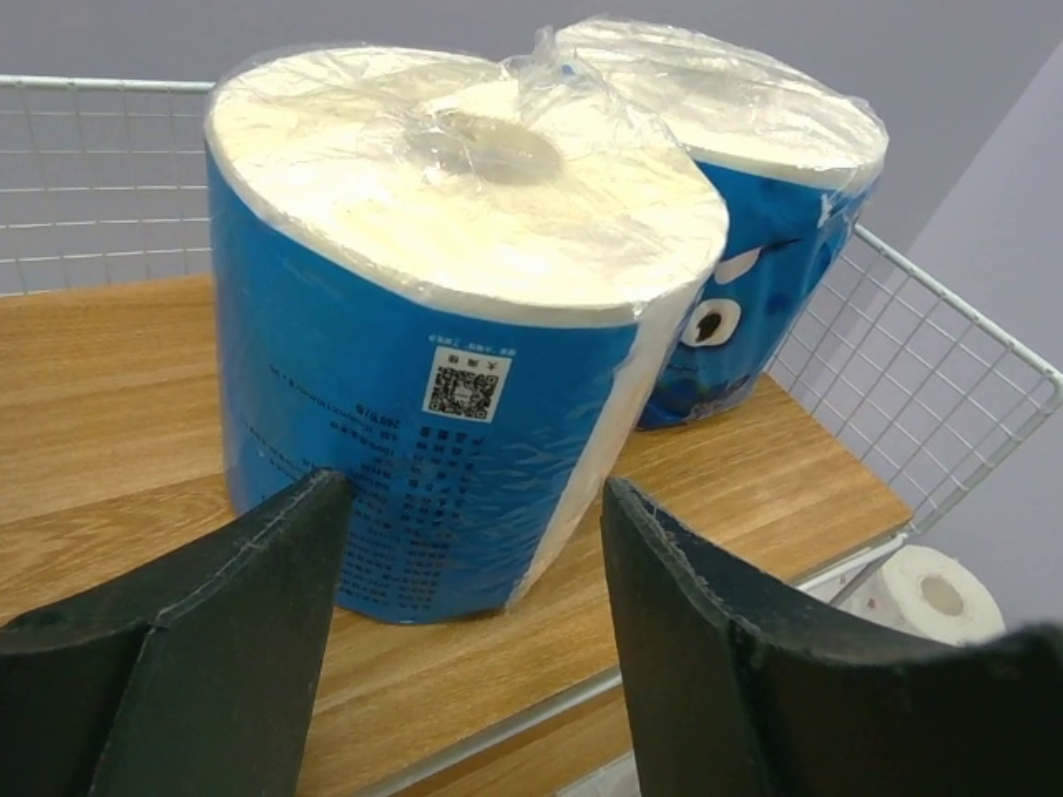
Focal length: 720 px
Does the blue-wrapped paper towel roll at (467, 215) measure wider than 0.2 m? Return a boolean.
False

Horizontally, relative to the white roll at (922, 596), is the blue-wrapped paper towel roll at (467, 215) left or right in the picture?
Left

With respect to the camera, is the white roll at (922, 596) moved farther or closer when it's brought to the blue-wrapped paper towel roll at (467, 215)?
Closer

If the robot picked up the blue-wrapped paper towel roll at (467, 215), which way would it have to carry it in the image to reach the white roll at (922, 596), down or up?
Down

